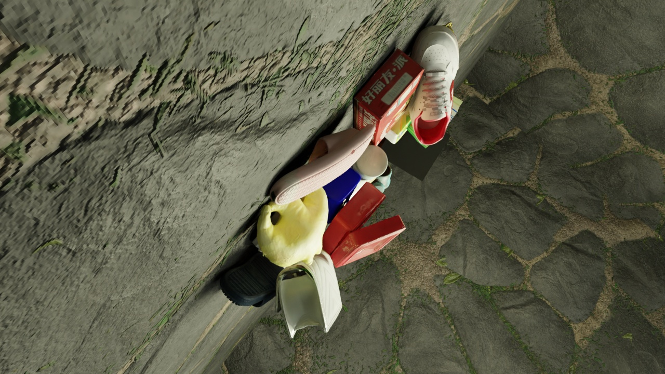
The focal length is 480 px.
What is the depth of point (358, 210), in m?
0.931
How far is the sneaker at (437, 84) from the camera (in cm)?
90.0
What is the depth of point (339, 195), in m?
0.936
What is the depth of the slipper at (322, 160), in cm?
78.1
